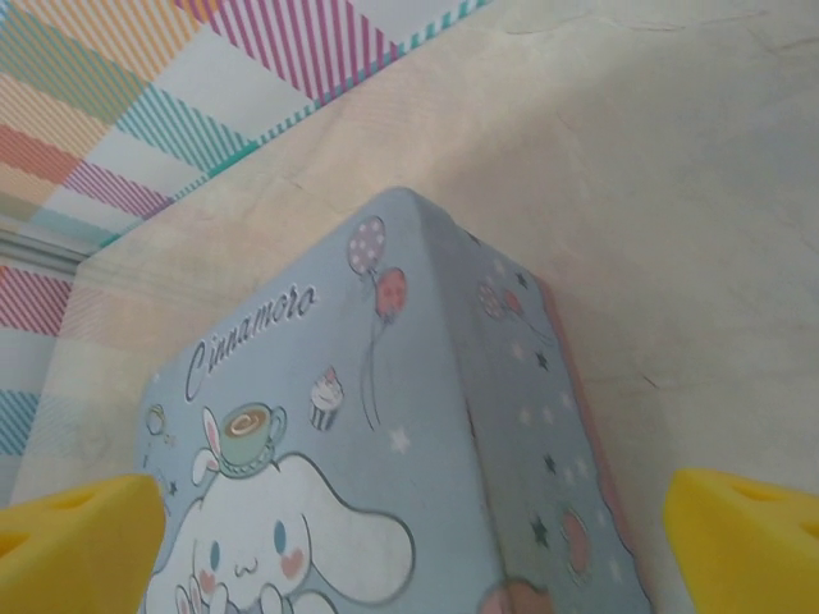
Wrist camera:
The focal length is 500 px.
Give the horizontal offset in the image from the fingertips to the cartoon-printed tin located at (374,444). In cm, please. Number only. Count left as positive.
+0.9

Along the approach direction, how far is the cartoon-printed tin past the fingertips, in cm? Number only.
2.5

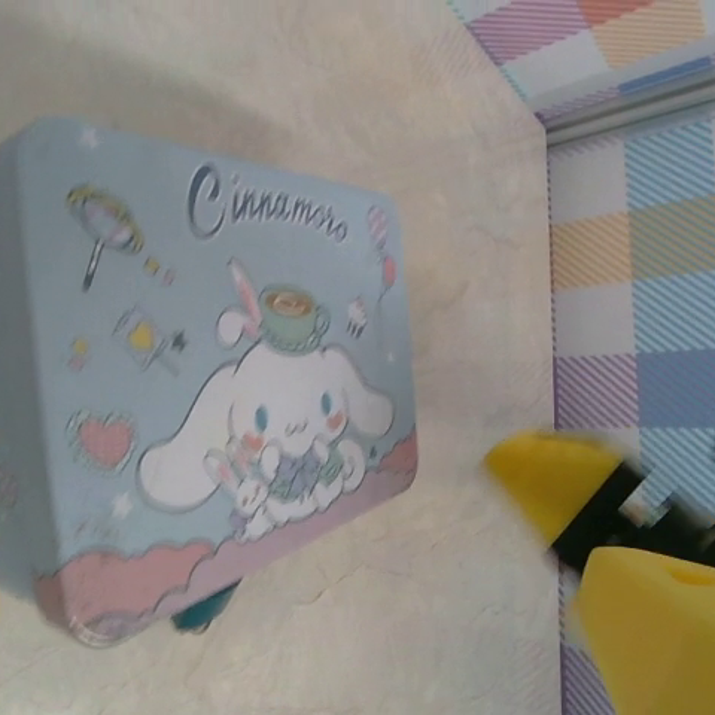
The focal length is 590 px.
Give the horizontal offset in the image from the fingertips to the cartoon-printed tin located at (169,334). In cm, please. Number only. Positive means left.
+3.1

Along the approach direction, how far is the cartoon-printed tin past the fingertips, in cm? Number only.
7.9

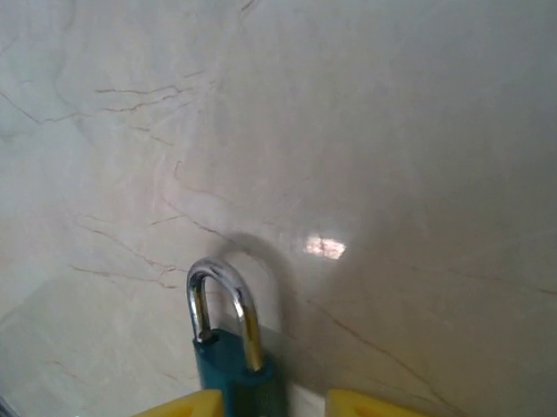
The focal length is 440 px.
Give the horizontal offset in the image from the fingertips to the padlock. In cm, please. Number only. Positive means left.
+0.8

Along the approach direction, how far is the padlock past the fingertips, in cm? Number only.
0.7

